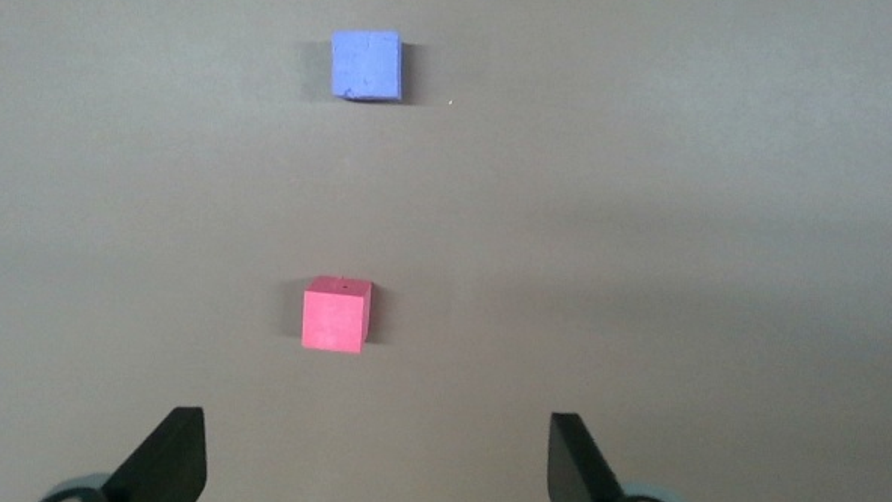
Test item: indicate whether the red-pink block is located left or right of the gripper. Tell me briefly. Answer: From what I can see, left.
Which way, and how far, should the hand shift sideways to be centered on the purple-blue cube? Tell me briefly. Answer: 1.3 in to the left.
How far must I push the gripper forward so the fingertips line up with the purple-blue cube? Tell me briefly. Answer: Looks like 15.4 in.
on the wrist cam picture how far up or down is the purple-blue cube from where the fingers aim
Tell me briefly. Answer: Just 7.1 in up.
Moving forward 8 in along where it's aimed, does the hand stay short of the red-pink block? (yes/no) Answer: yes
